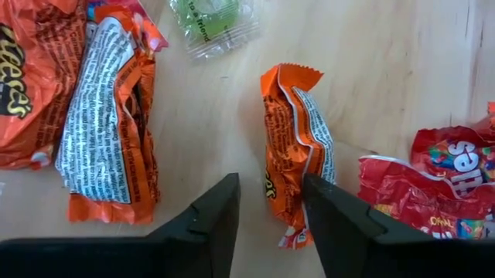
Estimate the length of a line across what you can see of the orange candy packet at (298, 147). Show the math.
True size ≈ 7.9 cm
Edge pixels: (294, 64), (303, 246)
Apparent size = sqrt((303 - 294)^2 + (246 - 64)^2) = 182 px
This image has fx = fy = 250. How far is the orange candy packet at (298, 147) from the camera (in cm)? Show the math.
Distance = focal length * true size / apparent size = 250 * 7.9 / 182 = 10.9 cm
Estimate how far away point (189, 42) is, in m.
0.112
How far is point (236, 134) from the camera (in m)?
0.113
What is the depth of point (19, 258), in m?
0.035
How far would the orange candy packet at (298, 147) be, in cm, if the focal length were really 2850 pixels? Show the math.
Distance = focal length * true size / apparent size = 2850 * 7.9 / 182 = 123.7 cm
